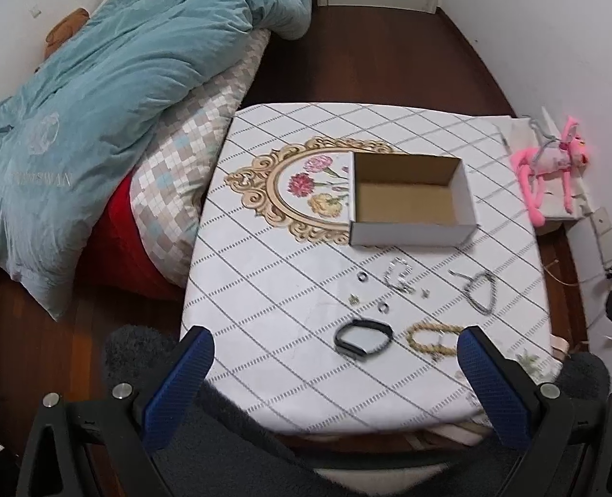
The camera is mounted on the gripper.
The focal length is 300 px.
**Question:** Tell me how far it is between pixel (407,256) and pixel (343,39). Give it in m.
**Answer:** about 1.641 m

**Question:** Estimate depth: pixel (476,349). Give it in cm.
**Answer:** about 8.8 cm

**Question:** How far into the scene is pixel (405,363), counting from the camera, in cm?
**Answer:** about 35.2 cm

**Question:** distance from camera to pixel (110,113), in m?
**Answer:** about 0.384 m

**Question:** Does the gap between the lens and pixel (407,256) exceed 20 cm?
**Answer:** yep

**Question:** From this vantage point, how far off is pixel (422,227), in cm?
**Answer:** about 36.4 cm

